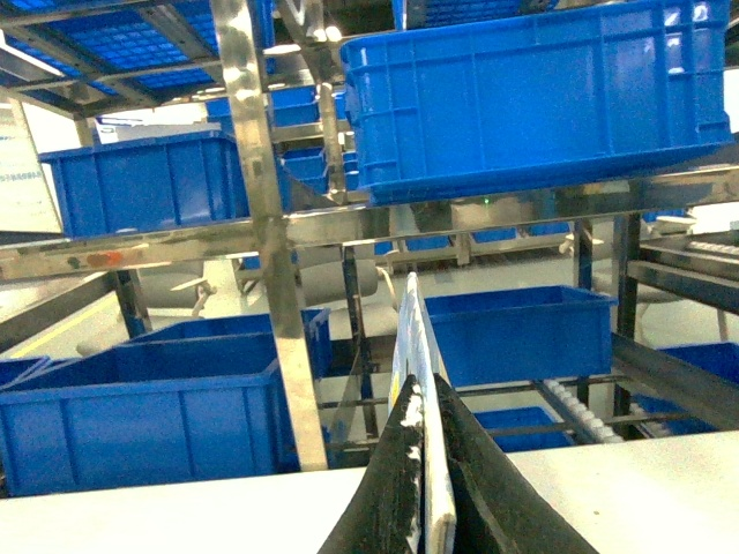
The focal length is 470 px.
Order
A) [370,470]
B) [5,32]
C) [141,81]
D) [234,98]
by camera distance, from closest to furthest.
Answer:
1. [370,470]
2. [234,98]
3. [5,32]
4. [141,81]

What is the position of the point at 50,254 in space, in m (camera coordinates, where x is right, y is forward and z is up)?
(-0.397, 0.553, 0.039)

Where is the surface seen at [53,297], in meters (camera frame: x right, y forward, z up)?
(-0.776, 1.091, -0.026)

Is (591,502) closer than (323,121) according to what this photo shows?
Yes

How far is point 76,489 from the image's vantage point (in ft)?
2.368

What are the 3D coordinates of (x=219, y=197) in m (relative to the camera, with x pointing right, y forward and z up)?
(-0.286, 0.825, 0.159)

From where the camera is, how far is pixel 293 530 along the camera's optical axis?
542 millimetres

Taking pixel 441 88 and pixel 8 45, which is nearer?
pixel 441 88

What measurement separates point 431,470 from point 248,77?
0.489 metres

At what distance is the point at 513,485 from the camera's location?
6.7 centimetres

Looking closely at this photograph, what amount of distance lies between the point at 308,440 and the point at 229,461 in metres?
0.176

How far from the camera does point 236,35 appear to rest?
0.464 meters

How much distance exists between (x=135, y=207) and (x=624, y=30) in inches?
31.11

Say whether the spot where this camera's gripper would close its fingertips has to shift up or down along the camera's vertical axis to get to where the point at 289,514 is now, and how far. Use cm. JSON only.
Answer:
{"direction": "down", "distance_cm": 25.8}

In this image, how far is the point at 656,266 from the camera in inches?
43.62

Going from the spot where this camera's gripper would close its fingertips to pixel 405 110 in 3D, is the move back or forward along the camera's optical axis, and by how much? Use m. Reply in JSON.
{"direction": "forward", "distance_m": 0.405}

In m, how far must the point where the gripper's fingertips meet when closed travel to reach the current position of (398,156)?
0.434

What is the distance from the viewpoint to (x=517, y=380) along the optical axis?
103.1 centimetres

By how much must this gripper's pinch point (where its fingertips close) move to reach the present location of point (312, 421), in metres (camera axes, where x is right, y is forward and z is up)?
(-0.097, 0.503, -0.154)

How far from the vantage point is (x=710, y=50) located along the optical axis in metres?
0.495

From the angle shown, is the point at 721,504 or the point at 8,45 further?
the point at 8,45

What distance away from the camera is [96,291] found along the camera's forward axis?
4.025 feet

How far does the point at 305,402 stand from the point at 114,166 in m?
0.568

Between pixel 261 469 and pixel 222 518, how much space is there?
0.133 metres

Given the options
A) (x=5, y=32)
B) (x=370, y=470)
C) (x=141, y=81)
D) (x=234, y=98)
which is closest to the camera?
(x=370, y=470)

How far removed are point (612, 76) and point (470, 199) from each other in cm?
20.6

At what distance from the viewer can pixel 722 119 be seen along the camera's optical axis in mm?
501
